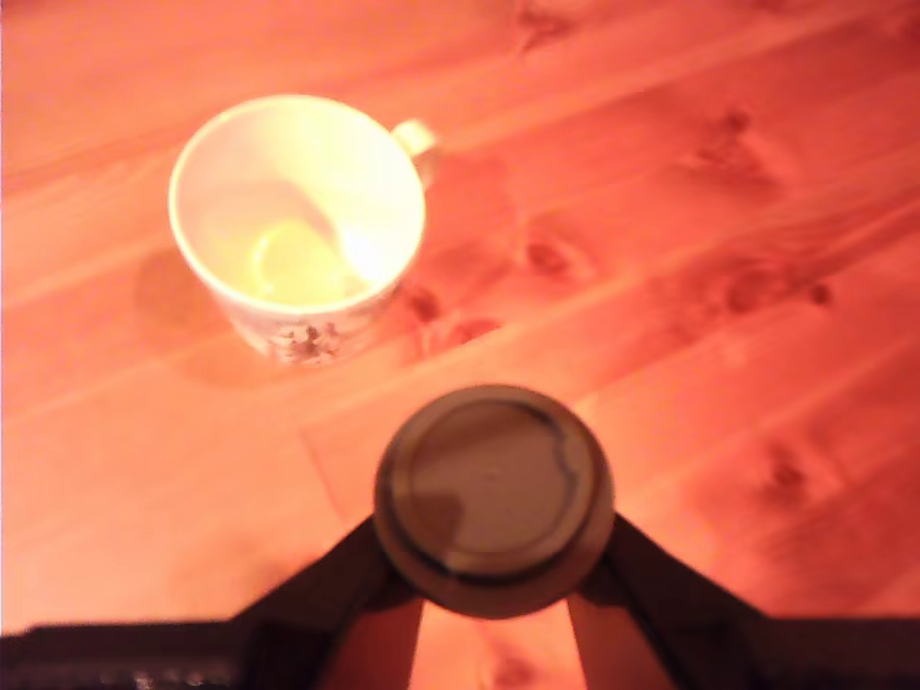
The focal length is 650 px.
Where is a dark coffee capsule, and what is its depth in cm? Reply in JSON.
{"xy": [495, 495], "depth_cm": 9.6}
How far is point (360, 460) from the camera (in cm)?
27.4
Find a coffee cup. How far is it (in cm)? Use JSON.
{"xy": [298, 216], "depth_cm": 28.8}
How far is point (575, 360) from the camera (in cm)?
30.7
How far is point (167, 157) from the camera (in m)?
0.30
